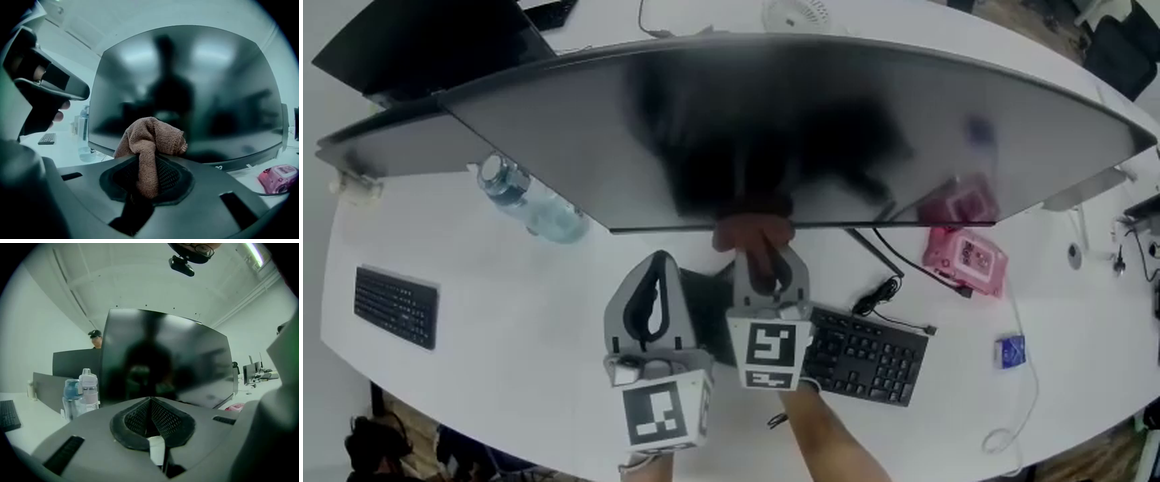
### What's the distance to the spot at pixel 96,68 from the camera position? In metres, please. Format: JSON
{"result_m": 1.74}

### How far away from the viewer does the spot at pixel 93,77 sit? In metres, please. Format: JSON
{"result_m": 1.65}

### Where along the depth axis is the spot at pixel 91,68, counting from the camera? In metres, please. Format: JSON
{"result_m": 1.56}

